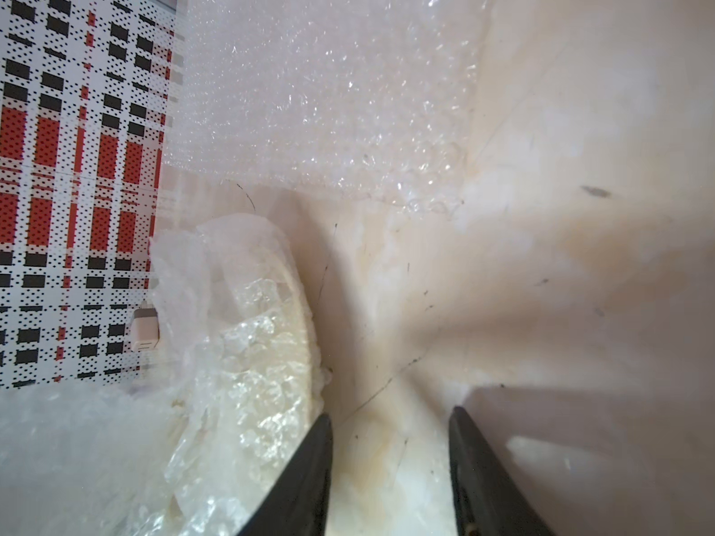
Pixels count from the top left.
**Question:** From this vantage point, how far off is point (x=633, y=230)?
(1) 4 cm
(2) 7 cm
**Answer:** (2) 7 cm

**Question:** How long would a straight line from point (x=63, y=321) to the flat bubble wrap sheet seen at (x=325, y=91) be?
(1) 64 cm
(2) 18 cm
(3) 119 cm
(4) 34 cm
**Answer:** (1) 64 cm

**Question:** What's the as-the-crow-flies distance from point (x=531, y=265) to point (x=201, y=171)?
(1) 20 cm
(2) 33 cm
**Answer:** (2) 33 cm

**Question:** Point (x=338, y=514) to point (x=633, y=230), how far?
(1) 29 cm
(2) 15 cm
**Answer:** (2) 15 cm

